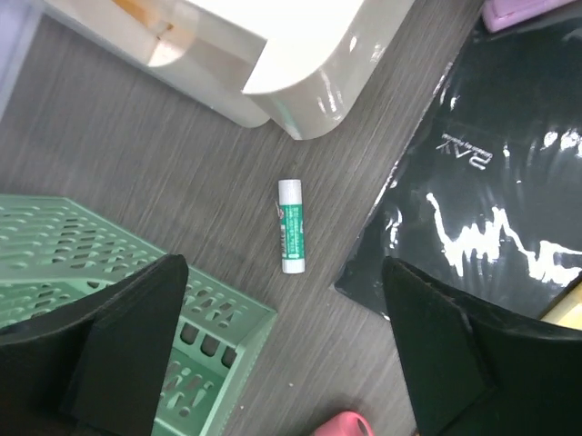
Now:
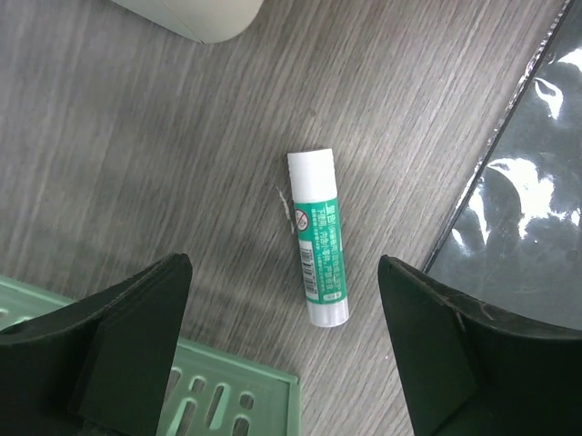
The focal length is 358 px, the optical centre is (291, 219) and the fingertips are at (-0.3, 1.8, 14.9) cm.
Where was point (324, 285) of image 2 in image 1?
[289, 249]
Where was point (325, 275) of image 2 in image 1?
[290, 243]
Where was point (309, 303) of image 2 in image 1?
[282, 260]
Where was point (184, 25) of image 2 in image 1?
[237, 120]
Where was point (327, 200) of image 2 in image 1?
[295, 204]
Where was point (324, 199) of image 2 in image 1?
[293, 203]
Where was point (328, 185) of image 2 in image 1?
[297, 197]
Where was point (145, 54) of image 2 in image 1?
[219, 131]
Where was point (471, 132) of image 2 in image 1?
[376, 177]
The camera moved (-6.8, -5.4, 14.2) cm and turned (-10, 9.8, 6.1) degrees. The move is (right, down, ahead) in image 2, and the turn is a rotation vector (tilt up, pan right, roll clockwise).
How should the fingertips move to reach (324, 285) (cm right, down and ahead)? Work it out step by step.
In image 1: (289, 249)
Lens distortion: small
With the camera's turn undone = (289, 249) rotated by (10, -9.8, -6.1) degrees = (227, 190)
Shift in x = 227 − 324 = -97 px
Pixels from centre = 227 − 291 = -64 px
Depth = (focal length × move right − pixels from centre × move ahead) ÷ shift = (358 × (-6.8) − (-64) × 14.2) ÷ (-97) = (-2434.4 − (-908.8)) ÷ (-97) = -1525.6 ÷ (-97) = 15.7 cm
Right of the camera = (x − centre x) × depth ÷ focal length = (324 − 291) × 15.7 ÷ 358 = 1.4 cm
Down from the camera = (y − centre y) × depth ÷ focal length = (285 − 219) × 15.7 ÷ 358 = 2.9 cm
Offset = (right, down, depth) − fingertips = (1.4, 2.9, 15.7) − (-0.3, 1.8, 14.9) = (1.7, 1.1, 0.8) cm
Between the fingers? maybe
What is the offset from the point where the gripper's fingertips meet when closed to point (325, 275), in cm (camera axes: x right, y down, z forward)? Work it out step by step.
In image 1: (290, 243)
Lens distortion: small
With the camera's turn undone = (290, 243) rotated by (10, -9.8, -6.1) degrees = (227, 183)
Shift in x = 227 − 325 = -98 px
Pixels from centre = 227 − 291 = -64 px
Depth = (focal length × move right − pixels from centre × move ahead) ÷ shift = (358 × (-6.8) − (-64) × 14.2) ÷ (-98) = (-2434.4 − (-908.8)) ÷ (-98) = -1525.6 ÷ (-98) = 15.6 cm
Right of the camera = (x − centre x) × depth ÷ focal length = (325 − 291) × 15.6 ÷ 358 = 1.5 cm
Down from the camera = (y − centre y) × depth ÷ focal length = (275 − 219) × 15.6 ÷ 358 = 2.4 cm
Offset = (right, down, depth) − fingertips = (1.5, 2.4, 15.6) − (-0.3, 1.8, 14.9) = (1.8, 0.6, 0.7) cm
Between the fingers? yes
